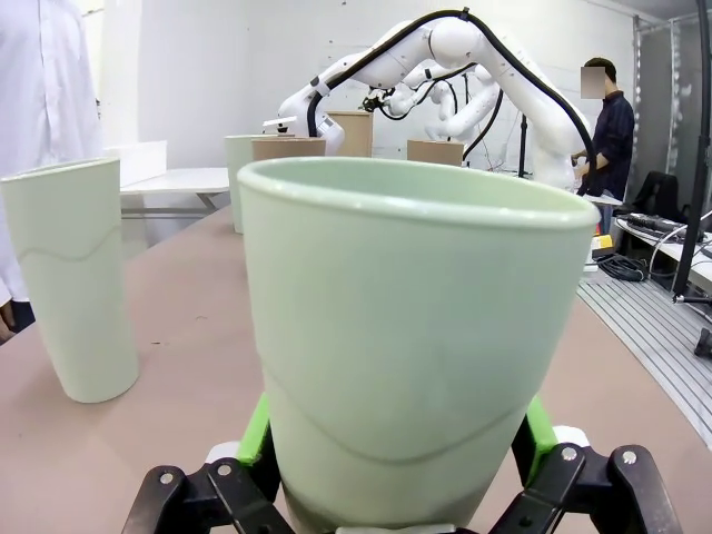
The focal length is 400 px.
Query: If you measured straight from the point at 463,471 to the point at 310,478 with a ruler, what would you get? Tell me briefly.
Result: Close to 3.6 cm.
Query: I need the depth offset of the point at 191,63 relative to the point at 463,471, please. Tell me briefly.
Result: by 208.1 cm
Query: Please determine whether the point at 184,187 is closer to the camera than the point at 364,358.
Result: no
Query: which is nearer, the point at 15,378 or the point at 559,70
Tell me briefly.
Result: Closer: the point at 15,378
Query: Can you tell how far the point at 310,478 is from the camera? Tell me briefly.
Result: I'd estimate 8.7 cm.
